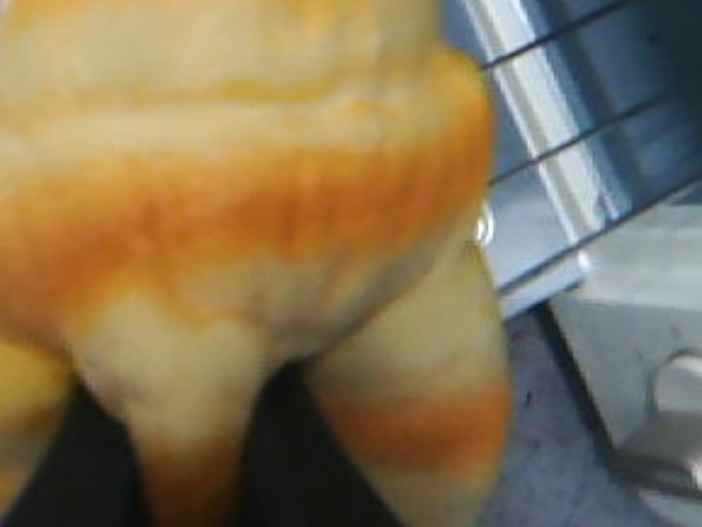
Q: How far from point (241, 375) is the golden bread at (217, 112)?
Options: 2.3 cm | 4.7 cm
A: 2.3 cm
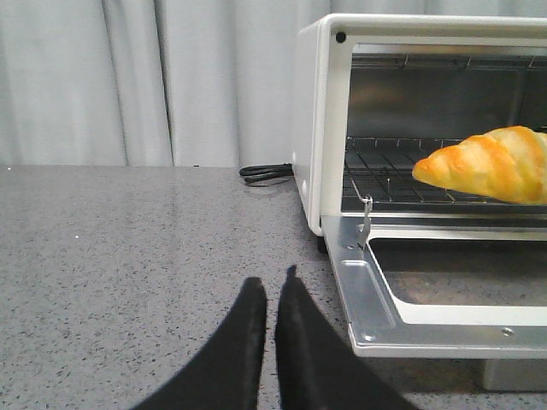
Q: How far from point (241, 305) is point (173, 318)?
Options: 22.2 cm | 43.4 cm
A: 22.2 cm
